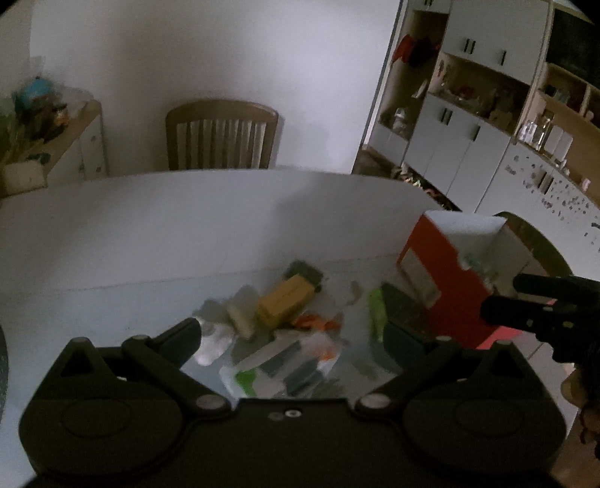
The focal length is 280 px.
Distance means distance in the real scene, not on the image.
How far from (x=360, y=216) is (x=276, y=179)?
194mm

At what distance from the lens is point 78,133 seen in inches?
24.90

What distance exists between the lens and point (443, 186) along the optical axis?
2.18 m

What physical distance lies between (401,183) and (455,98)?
209.4 centimetres

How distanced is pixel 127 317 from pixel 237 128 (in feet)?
3.20

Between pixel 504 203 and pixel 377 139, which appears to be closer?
pixel 504 203

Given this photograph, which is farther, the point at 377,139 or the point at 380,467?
the point at 377,139

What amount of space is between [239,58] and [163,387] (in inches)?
47.47

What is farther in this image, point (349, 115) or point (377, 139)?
point (377, 139)

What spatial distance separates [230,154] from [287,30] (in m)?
0.60

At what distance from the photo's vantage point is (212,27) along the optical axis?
77.3 cm

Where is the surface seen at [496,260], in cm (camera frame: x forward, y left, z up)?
(49.9, -44.0, -0.6)

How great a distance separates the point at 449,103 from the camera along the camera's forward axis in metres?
1.91

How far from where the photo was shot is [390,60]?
2.35 metres

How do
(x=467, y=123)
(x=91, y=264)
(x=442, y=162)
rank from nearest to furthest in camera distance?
(x=91, y=264) < (x=467, y=123) < (x=442, y=162)

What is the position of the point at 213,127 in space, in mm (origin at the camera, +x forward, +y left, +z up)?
(1013, 331, 526)

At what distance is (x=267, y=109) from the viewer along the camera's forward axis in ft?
3.31

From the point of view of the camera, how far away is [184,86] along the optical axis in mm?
916

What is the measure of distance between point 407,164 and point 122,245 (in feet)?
8.98

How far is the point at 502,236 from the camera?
1.579 ft

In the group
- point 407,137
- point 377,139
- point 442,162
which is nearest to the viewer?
point 442,162

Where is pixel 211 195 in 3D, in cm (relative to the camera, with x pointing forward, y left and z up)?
(50.0, 15.7, 11.7)

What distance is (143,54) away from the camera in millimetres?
745
